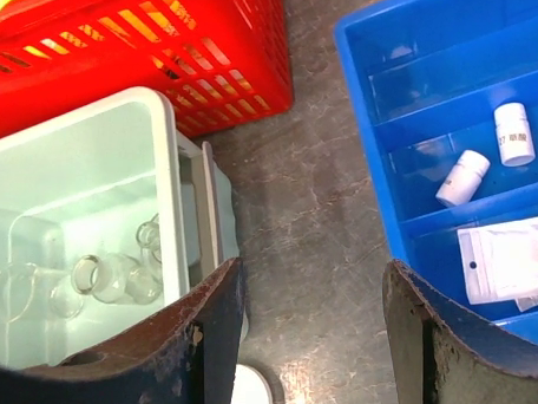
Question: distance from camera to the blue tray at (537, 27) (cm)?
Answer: Somewhere near 39.9 centimeters.

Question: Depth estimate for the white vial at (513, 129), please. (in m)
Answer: The camera is 0.362 meters from the white vial at (513, 129).

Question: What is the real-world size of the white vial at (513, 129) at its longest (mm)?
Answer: Maybe 51 millimeters.

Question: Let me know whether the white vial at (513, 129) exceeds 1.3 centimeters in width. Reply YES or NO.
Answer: YES

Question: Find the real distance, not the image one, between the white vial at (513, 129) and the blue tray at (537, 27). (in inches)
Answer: Roughly 4.3 inches.

